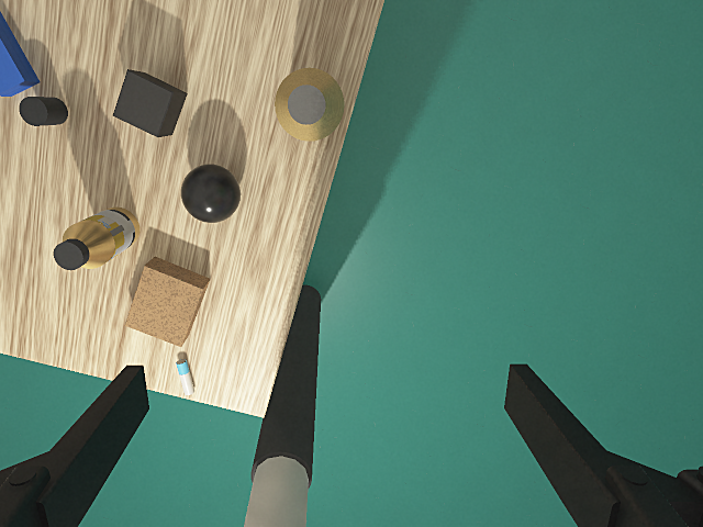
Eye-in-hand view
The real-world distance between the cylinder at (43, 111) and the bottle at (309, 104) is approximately 31.9 cm.
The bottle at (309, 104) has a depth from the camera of 36.3 cm.
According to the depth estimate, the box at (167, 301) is 55.4 cm from the camera.
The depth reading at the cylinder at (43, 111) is 47.3 cm.
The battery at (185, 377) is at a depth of 61.5 cm.
